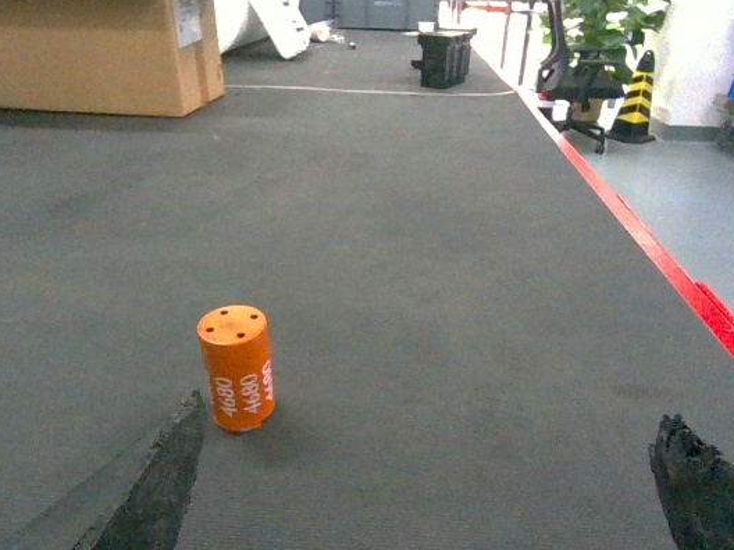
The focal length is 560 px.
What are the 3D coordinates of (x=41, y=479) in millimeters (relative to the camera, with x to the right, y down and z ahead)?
(-211, 133, 350)

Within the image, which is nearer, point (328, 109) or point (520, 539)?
point (520, 539)

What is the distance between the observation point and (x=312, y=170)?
916 mm

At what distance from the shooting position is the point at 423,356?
1.567 ft

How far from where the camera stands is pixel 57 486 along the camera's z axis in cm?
34.6

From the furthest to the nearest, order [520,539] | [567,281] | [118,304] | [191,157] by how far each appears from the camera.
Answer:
[191,157] → [567,281] → [118,304] → [520,539]

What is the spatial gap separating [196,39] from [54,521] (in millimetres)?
1325

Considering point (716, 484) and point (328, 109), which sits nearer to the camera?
point (716, 484)

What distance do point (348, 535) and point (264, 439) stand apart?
96 mm

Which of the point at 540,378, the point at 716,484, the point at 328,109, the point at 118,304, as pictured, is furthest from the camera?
the point at 328,109

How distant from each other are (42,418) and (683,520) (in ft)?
1.408

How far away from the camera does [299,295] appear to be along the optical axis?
56.0 centimetres

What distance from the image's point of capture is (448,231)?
71.8 centimetres

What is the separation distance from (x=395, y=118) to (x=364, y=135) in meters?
0.157

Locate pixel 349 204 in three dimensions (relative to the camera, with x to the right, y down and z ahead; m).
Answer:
(-0.025, -0.098, 0.789)

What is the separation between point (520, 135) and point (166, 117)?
29.44 inches

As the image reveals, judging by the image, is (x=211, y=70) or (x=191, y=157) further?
(x=211, y=70)

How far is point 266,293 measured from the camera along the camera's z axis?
0.561 metres

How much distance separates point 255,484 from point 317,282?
0.265 metres

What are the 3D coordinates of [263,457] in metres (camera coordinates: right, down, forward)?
(-0.071, 0.125, 0.372)

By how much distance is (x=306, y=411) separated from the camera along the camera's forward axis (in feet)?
1.354

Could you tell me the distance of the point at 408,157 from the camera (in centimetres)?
99.0

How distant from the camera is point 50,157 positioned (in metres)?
0.947
